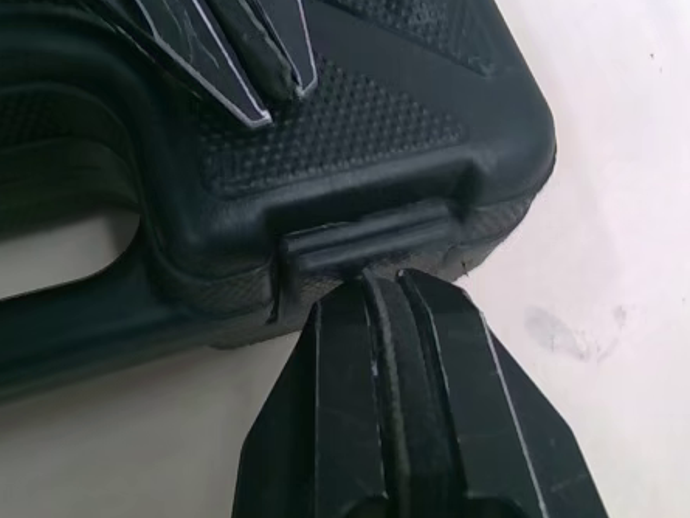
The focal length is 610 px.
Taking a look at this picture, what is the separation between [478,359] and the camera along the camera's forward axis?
0.070 meters

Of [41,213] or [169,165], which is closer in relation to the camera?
[169,165]

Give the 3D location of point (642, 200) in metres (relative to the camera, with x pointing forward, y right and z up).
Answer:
(0.152, 0.076, 0.015)

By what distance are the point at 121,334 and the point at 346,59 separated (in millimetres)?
51

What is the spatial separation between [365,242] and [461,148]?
20mm

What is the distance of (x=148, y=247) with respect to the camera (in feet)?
0.275

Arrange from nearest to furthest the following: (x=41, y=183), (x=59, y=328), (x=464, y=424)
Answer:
(x=464, y=424)
(x=59, y=328)
(x=41, y=183)

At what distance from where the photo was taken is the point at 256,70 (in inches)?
3.14

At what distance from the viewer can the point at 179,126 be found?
3.22 inches

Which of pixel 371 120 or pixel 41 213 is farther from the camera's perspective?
pixel 41 213

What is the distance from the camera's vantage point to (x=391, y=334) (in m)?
0.072

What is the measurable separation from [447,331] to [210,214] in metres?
0.034

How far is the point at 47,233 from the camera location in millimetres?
127

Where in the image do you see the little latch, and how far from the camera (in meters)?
(357, 242), 0.088 meters

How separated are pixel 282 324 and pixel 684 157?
0.120 meters

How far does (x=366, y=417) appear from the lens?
0.206 feet

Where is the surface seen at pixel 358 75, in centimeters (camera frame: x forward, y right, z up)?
(9.0, 0.2, 2.7)

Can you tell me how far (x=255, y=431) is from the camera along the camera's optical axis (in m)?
0.067
